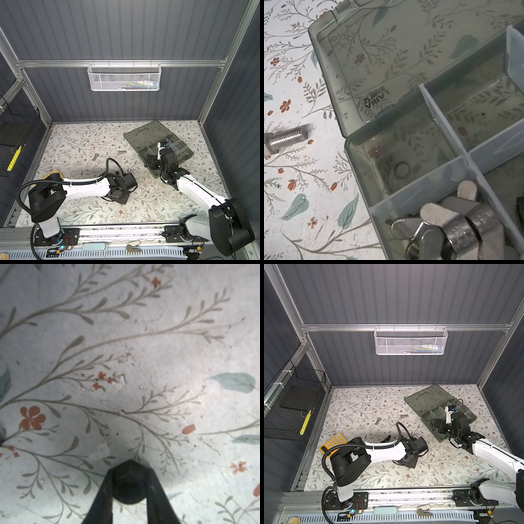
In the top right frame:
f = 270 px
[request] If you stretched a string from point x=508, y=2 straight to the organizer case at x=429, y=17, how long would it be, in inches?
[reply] roughly 3.1 inches
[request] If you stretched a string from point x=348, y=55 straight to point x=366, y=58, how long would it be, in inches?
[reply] roughly 1.1 inches
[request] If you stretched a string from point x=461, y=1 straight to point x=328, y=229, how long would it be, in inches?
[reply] roughly 10.2 inches
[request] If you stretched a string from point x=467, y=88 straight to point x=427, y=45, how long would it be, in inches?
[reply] roughly 3.1 inches
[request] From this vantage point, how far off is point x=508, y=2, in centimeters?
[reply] 27.9 centimeters from the camera.
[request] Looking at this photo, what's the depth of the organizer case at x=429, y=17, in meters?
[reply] I'd estimate 0.308 meters.
